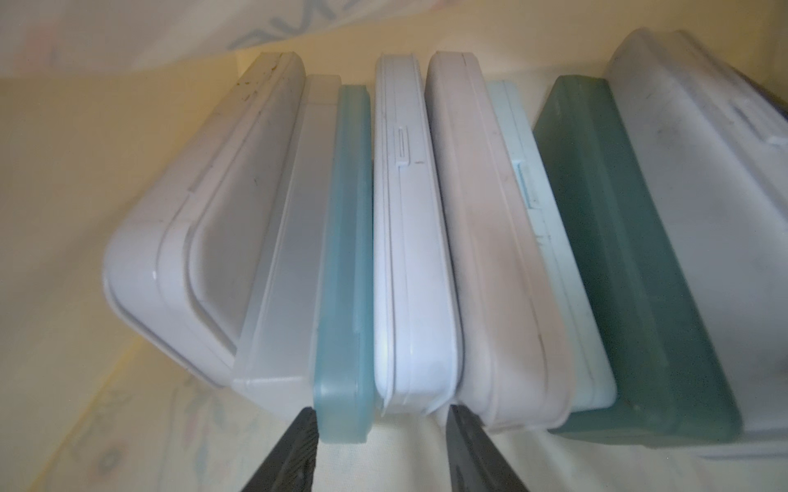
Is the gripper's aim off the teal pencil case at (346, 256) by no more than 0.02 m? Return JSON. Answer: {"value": false}
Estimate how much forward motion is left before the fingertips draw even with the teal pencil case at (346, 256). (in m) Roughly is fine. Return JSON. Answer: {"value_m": 0.03}
